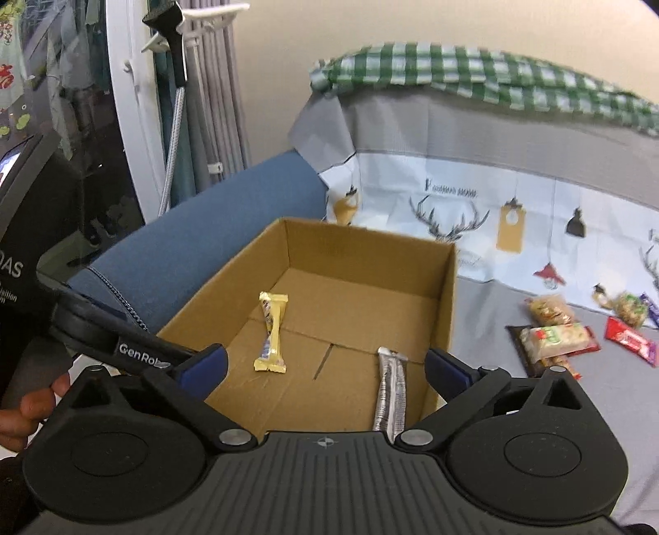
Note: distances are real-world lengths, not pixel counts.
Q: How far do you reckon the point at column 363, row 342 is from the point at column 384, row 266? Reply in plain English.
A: Estimated: 12.7 cm.
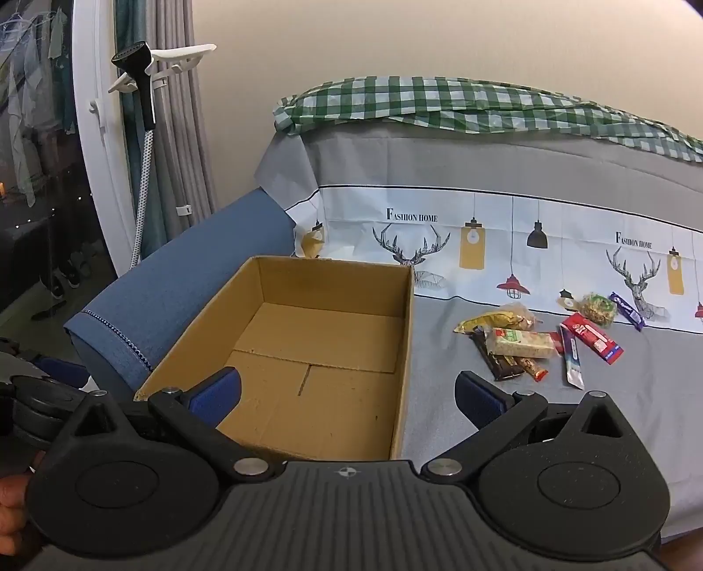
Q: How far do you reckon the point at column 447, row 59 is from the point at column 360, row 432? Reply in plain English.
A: Estimated: 89.7 cm.
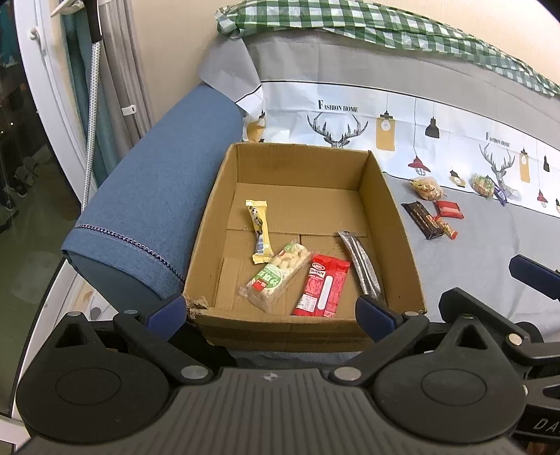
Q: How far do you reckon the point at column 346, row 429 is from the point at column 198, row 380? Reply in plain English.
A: Estimated: 3.7 cm.
